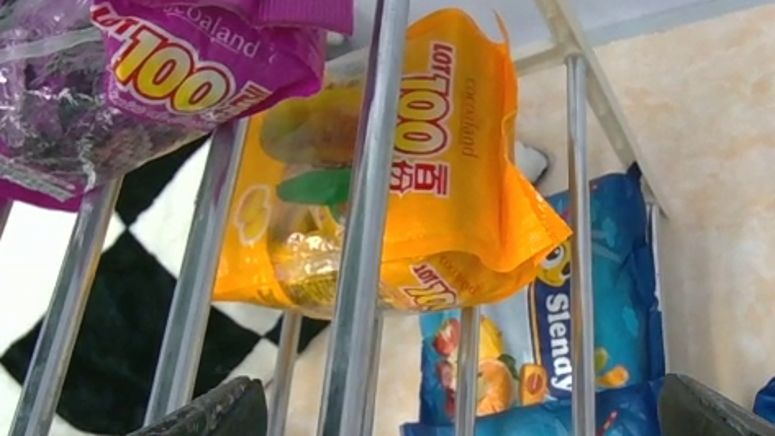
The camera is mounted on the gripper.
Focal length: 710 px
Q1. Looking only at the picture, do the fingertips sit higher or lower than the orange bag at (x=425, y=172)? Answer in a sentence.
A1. The fingertips are lower in the picture.

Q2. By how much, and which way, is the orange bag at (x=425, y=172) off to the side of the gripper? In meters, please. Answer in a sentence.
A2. The off-center distance of the orange bag at (x=425, y=172) from the gripper centerline is 0.019 m left.

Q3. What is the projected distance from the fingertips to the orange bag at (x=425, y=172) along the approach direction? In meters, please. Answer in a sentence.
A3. Along where the gripper points, the separation between its tips and the orange bag at (x=425, y=172) is 0.148 m.

